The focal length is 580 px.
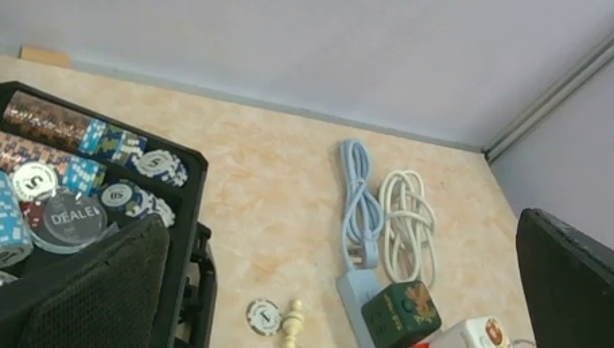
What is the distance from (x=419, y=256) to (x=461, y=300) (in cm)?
10.7

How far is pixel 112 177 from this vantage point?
0.554 metres

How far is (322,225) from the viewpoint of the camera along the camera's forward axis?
74.3 centimetres

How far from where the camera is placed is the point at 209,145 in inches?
28.53

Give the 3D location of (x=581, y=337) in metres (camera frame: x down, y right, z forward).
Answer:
(0.031, 0.051, 0.107)

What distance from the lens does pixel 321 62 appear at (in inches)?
32.04

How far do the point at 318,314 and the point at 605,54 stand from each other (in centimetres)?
67.1

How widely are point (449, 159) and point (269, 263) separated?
47.2 cm

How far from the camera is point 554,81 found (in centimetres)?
100.0

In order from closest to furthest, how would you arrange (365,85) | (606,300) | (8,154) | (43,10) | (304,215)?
(606,300), (8,154), (43,10), (304,215), (365,85)

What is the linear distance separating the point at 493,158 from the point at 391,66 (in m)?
0.387

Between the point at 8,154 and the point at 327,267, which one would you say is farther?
the point at 327,267

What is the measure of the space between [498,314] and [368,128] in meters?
0.349

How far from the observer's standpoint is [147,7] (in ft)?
2.208

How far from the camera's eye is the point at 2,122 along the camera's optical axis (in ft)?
1.714

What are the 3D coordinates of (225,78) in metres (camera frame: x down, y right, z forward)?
(-0.130, -0.110, 0.797)

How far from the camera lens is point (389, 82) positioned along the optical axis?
0.890 metres

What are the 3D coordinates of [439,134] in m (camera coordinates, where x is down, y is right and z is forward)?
(-0.073, 0.243, 1.045)

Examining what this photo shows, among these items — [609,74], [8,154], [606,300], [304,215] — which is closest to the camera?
[606,300]

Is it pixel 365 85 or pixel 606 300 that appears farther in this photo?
pixel 365 85

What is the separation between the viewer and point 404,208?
0.776m

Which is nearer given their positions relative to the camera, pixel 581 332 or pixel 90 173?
pixel 581 332

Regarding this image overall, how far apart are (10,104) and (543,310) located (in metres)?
0.518
